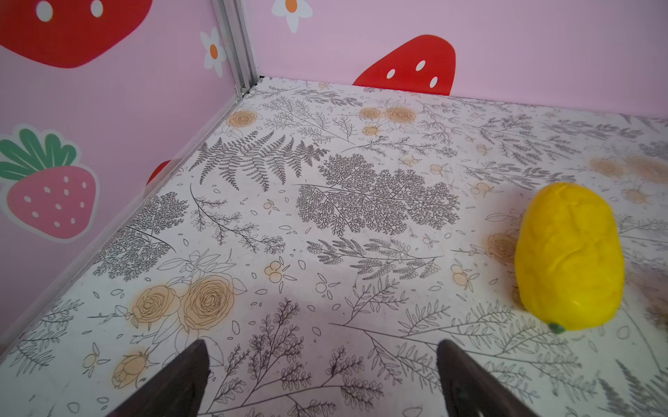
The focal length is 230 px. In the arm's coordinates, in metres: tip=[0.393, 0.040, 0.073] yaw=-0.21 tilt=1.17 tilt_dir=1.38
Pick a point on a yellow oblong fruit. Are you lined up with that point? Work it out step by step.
Yellow oblong fruit: pixel (569, 258)
Going straight down, the gripper lands at: (328, 376)
Error right in the image ≈ 0.145 m
Error up in the image ≈ 0.048 m
Image right, in the arm's axes = (cos(yaw), sin(yaw)) = (cos(-0.21), sin(-0.21)) = (0.978, -0.208)
Image up, in the arm's axes = (-sin(yaw), cos(yaw)) = (0.208, 0.978)
Move = error right × image right + error up × image up = 0.145 × (0.978, -0.208) + 0.048 × (0.208, 0.978) = (0.152, 0.017) m
Target = tip + move = (0.393, 0.040) + (0.152, 0.017) = (0.545, 0.057) m
Distance to move = √(0.152² + 0.017²) = 0.153 m
Lined up (within 0.02 m)? 0.153 ≥ 0.02, so no
